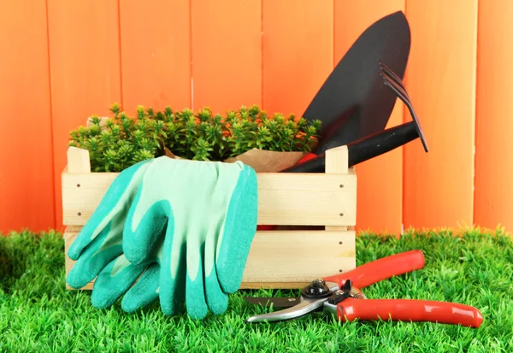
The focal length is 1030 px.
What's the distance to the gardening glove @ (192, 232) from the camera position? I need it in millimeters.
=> It's 833mm away.
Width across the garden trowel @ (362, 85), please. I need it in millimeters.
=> Close to 71mm.
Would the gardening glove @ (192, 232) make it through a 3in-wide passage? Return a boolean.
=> False
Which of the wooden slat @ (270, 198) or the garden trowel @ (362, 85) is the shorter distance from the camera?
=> The wooden slat, by the look of it.
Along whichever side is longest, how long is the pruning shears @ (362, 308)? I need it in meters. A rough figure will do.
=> Approximately 0.19m.
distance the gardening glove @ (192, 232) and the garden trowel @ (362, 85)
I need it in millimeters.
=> Roughly 307mm.
